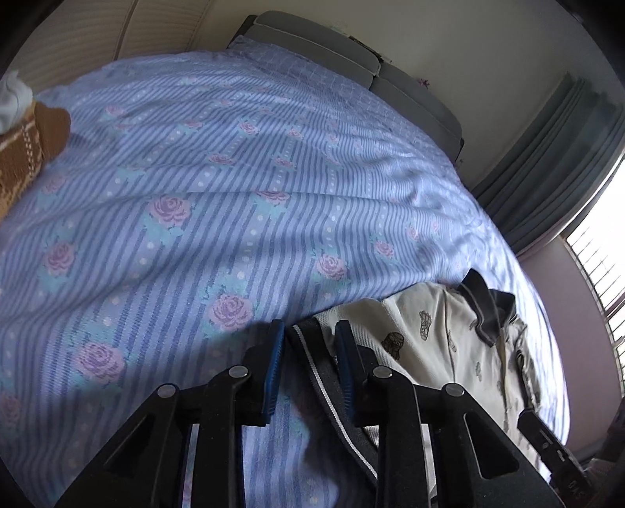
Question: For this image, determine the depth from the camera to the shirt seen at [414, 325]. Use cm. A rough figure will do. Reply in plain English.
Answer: The shirt seen at [414, 325] appears at a camera distance of 16 centimetres.

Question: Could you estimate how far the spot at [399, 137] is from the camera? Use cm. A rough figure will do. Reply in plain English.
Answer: Along the camera's viewing axis, the spot at [399, 137] is 74 centimetres out.

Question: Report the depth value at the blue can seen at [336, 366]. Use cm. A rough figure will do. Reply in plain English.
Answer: I can't see the blue can here.

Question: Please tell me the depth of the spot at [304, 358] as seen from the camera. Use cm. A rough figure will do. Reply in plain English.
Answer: The spot at [304, 358] appears at a camera distance of 11 centimetres.

